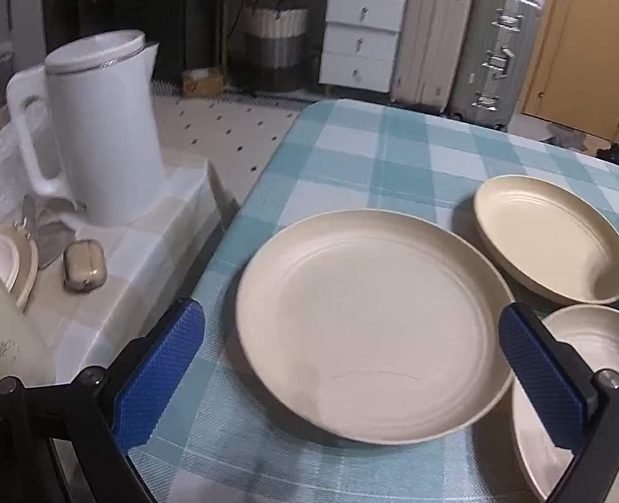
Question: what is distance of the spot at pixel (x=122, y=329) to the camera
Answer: 34.8 cm.

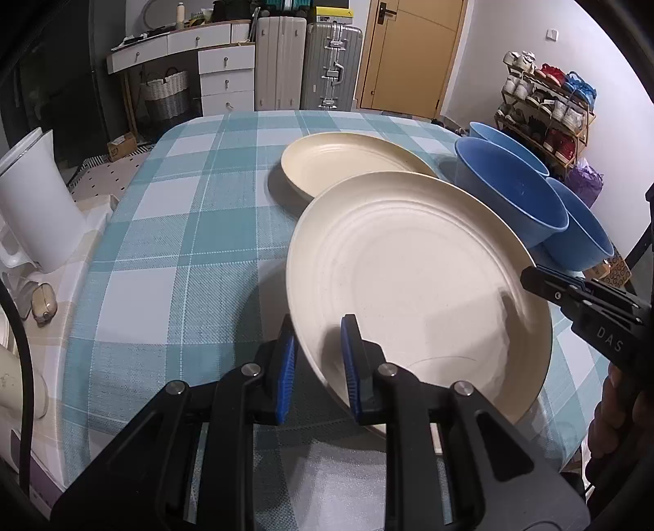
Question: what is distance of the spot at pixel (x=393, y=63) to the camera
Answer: 184.9 cm.

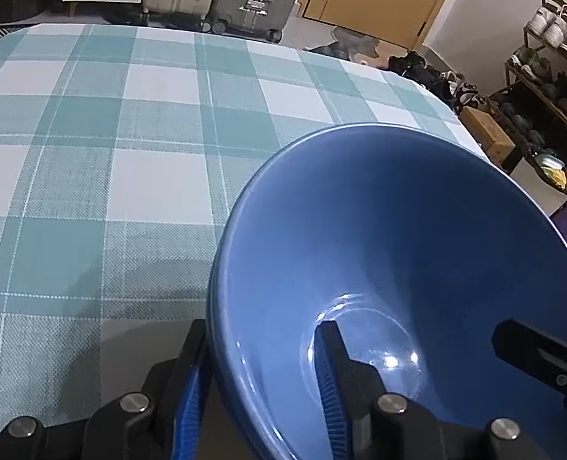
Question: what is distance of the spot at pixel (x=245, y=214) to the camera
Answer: 12.6 cm.

